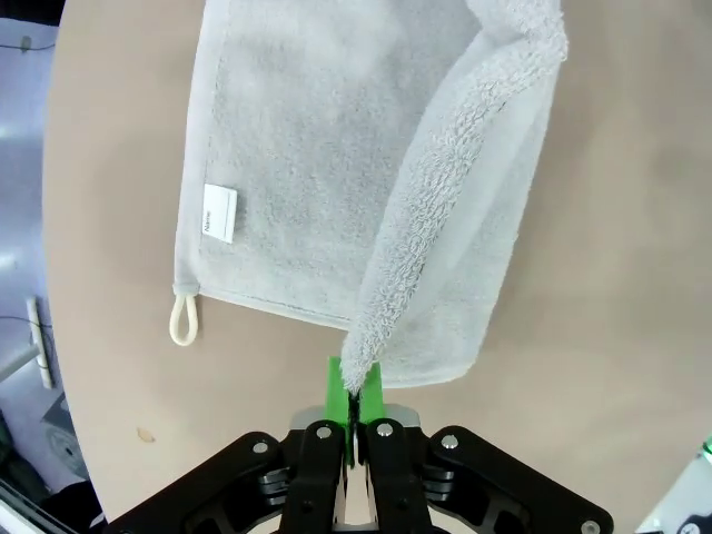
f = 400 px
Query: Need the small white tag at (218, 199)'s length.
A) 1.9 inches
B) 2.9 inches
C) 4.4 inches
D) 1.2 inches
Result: D
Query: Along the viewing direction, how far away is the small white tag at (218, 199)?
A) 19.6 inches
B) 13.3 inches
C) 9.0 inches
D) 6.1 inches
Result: C
